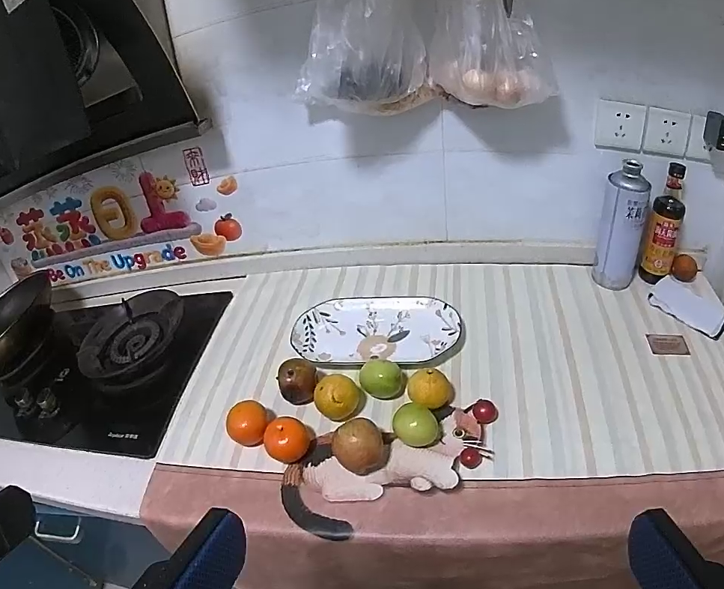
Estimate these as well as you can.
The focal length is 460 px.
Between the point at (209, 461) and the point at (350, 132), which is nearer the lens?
point at (209, 461)
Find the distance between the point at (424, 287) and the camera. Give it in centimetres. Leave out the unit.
86.0
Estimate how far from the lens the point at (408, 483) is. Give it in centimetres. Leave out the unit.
54.2
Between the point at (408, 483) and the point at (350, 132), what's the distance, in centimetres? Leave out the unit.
58.1
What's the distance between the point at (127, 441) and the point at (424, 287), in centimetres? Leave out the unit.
59.3
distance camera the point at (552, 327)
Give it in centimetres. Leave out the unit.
72.5
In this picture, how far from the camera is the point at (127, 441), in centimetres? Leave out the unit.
67.0
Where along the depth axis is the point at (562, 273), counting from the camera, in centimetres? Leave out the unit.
84.0
